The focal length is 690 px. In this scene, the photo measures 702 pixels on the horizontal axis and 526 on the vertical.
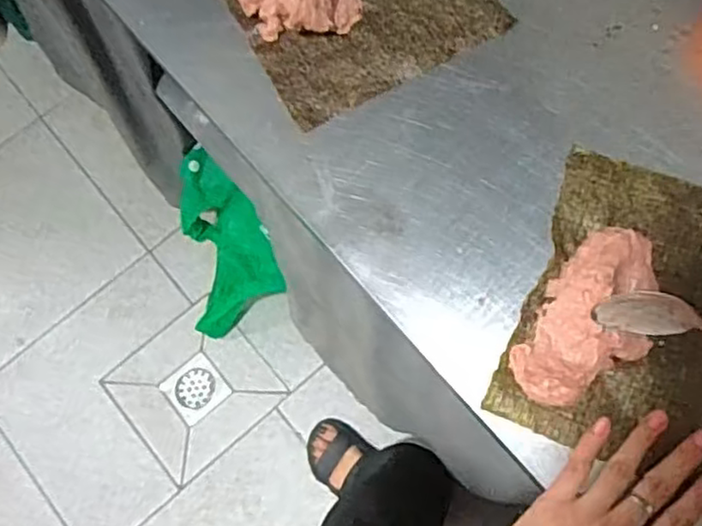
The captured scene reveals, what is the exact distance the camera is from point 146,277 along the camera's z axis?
135.7 cm

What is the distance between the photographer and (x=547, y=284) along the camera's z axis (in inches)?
17.74

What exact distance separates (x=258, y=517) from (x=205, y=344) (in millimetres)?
320

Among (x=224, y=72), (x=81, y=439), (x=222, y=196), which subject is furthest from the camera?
(x=81, y=439)

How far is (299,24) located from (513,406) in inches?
12.27

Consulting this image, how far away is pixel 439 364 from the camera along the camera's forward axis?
0.45 metres

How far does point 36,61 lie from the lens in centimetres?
149.6

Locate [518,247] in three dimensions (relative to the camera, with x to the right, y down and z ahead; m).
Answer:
(0.116, -0.011, 0.467)

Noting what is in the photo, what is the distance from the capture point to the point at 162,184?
118.5cm

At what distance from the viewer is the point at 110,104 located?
105.2 centimetres

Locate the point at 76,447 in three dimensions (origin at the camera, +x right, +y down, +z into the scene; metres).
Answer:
(-0.495, 0.333, 1.308)

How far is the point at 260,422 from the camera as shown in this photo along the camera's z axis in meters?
1.28

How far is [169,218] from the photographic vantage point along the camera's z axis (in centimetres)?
136.0

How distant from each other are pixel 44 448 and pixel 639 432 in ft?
3.88

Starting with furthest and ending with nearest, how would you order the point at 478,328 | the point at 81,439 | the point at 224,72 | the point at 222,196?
the point at 81,439 → the point at 222,196 → the point at 224,72 → the point at 478,328

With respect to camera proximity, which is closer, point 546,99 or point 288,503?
point 546,99

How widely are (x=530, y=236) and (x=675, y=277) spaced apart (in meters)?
0.10

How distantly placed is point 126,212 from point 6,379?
0.37 m

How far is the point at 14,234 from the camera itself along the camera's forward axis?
1407mm

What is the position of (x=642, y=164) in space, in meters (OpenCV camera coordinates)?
(0.209, -0.070, 0.475)

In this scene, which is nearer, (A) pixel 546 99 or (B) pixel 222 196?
(A) pixel 546 99

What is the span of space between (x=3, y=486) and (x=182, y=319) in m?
0.42

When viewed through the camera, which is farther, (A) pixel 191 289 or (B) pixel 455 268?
(A) pixel 191 289
